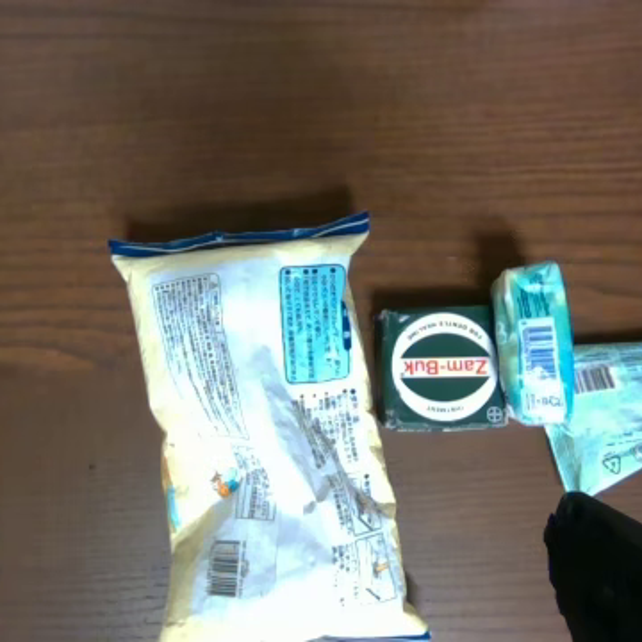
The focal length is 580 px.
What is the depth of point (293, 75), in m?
0.341
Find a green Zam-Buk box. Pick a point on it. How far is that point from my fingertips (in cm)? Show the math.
Where the fingertips would meet: at (258, 527), depth ≈ 9.5 cm
Green Zam-Buk box: at (436, 348), depth ≈ 29.8 cm
Forward = object depth - fingertip depth = 29.8 - 9.5 = 20.3 cm
Right of the fingertips ≈ 8.9 cm
Down from the fingertips ≈ -2.0 cm
Straight-line distance = √(forward² + right² + down²) = √(20.3² + 8.9² + (-2.0)²) = 22.3 cm
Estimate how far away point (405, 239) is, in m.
0.330
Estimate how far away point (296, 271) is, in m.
0.292
